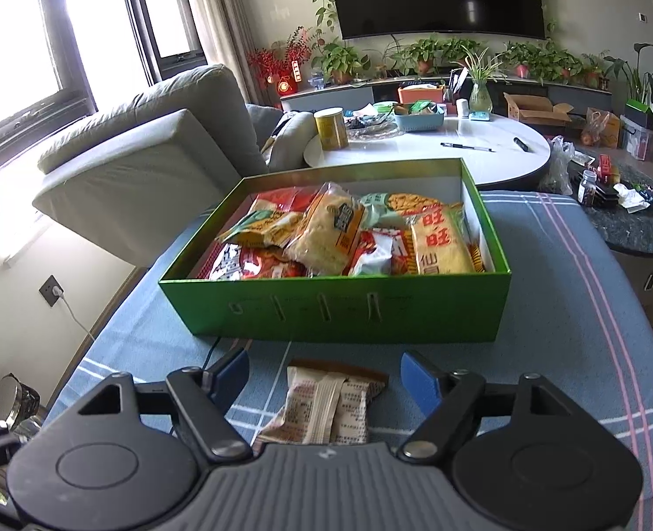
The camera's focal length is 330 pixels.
### Tell me: point (282, 253) or point (386, 143), which is nearer the camera?
[1] point (386, 143) [2] point (282, 253)
2

### Camera distance of point (298, 55)?
[1] 2.017 meters [2] 1.052 meters
1

### quick check: point (445, 160) or point (294, 336) closer to cam?
[1] point (445, 160) [2] point (294, 336)
2

### Which is the far one, point (372, 125) or point (216, 256)?
[1] point (372, 125) [2] point (216, 256)
1

